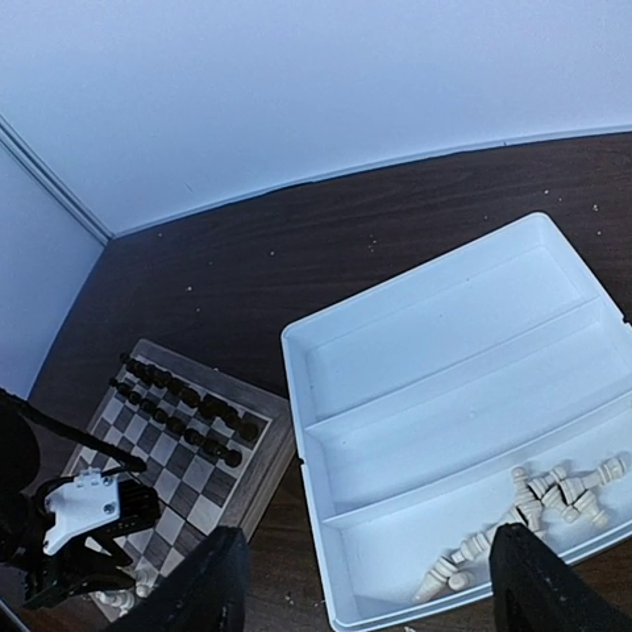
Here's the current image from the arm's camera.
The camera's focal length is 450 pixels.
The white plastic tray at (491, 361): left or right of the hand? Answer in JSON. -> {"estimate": "right"}
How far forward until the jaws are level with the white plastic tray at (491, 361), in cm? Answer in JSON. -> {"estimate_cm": 23.6}
